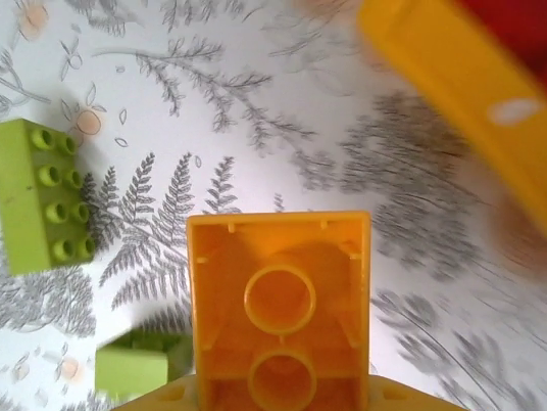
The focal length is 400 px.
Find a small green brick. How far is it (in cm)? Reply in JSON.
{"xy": [37, 181], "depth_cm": 16.4}
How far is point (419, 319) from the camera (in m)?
0.179
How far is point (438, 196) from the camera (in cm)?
17.6
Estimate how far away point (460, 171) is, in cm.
17.4
